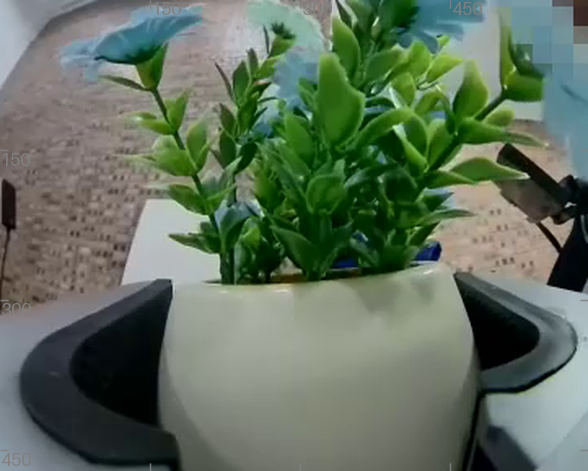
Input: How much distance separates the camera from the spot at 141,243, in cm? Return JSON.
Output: {"value_cm": 158}
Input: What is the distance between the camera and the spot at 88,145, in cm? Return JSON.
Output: {"value_cm": 187}
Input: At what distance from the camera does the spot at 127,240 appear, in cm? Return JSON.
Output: {"value_cm": 170}
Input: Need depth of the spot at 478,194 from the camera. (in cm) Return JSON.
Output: {"value_cm": 159}
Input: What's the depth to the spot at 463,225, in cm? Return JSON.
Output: {"value_cm": 156}
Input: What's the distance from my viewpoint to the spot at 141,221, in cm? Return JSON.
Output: {"value_cm": 164}
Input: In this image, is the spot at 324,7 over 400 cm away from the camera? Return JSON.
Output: {"value": false}
